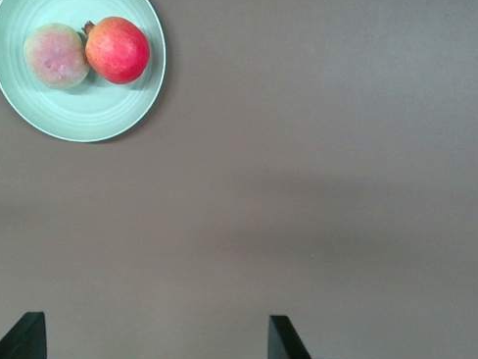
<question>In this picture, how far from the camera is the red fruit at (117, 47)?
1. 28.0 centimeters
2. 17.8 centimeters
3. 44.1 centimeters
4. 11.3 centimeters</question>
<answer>3.</answer>
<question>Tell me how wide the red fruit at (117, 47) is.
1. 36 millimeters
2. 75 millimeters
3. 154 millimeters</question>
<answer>2.</answer>
